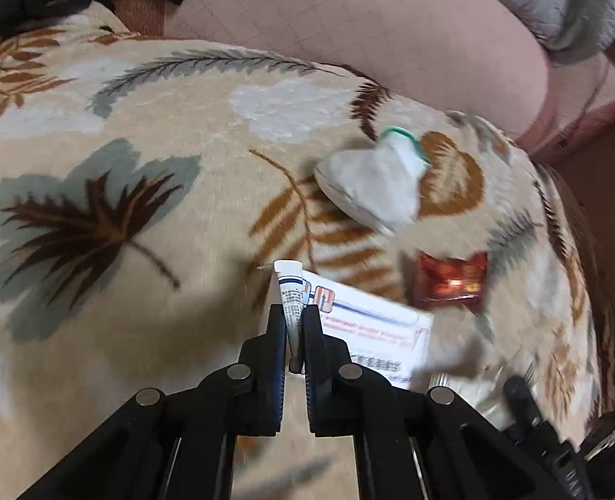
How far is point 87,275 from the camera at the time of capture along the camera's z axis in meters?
0.13

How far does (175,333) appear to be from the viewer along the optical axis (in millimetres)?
138

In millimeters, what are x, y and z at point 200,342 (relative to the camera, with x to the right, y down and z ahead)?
(-55, 49, 141)

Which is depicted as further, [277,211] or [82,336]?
[277,211]

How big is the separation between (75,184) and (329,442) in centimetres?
22.4

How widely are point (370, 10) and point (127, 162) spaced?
30.4 cm

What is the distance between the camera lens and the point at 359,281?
196 mm

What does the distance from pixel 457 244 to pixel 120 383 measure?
0.28 meters

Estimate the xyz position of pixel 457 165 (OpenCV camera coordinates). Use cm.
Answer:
(17.9, -9.8, 30.7)

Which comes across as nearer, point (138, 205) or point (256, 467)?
point (256, 467)

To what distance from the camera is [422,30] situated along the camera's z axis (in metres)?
0.28

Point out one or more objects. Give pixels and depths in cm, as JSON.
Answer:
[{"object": "leaf-patterned blanket", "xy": [104, 157], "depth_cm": 15.5}, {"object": "red wrapper", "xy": [452, 279], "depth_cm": 19.9}, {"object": "flat white printed packet", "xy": [372, 326], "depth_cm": 15.1}, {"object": "small white tube", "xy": [291, 301], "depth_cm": 11.8}, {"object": "pink cushion", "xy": [369, 23], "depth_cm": 26.4}]

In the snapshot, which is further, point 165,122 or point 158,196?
point 165,122

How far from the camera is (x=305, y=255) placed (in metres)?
0.19

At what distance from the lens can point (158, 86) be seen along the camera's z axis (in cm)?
19.3

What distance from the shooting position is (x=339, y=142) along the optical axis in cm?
23.7

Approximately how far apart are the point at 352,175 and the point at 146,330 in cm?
15.1

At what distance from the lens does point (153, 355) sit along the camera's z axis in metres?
0.13
